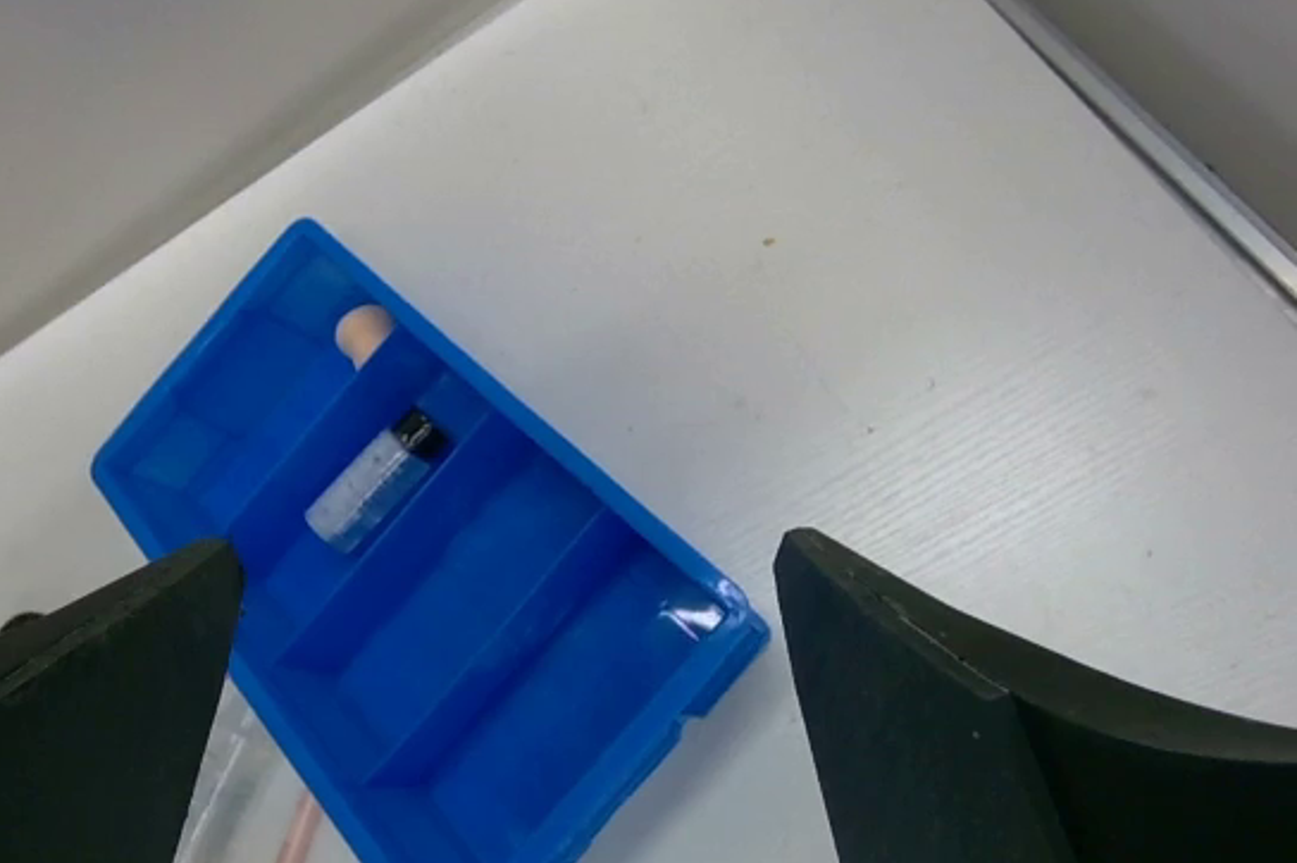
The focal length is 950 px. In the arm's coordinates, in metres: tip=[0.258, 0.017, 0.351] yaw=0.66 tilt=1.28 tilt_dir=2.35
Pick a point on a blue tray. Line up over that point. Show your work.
Blue tray: pixel (473, 680)
Spot straight below the gripper: (811, 719)
Offset right in the image ≈ -0.150 m
Offset up in the image ≈ 0.022 m
Image right, in the arm's axes = (cos(yaw), sin(yaw)) = (cos(0.66), sin(0.66)) = (0.790, 0.613)
Image up, in the arm's axes = (-sin(yaw), cos(yaw)) = (-0.613, 0.790)
Move = offset right × image right + offset up × image up = -0.150 × (0.790, 0.613) + 0.022 × (-0.613, 0.790) = (-0.132, -0.075) m
Target = tip + move = (0.258, 0.017) + (-0.132, -0.075) = (0.126, -0.058) m
Distance to move = √((-0.132)² + (-0.075)²) = 0.152 m
Lined up to begin with (within 0.02 m)? 0.152 ≥ 0.02, so no
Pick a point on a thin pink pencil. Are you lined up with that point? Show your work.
Thin pink pencil: pixel (303, 823)
Spot straight below the gripper: (811, 719)
Offset right in the image ≈ -0.273 m
Offset up in the image ≈ -0.042 m
Image right, in the arm's axes = (cos(yaw), sin(yaw)) = (cos(0.66), sin(0.66)) = (0.790, 0.613)
Image up, in the arm's axes = (-sin(yaw), cos(yaw)) = (-0.613, 0.790)
Move = offset right × image right + offset up × image up = -0.273 × (0.790, 0.613) + (-0.042) × (-0.613, 0.790) = (-0.190, -0.201) m
Target = tip + move = (0.258, 0.017) + (-0.190, -0.201) = (0.068, -0.184) m
Distance to move = √((-0.190)² + (-0.201)²) = 0.277 m
Lined up (within 0.02 m)? 0.277 ≥ 0.02, so no
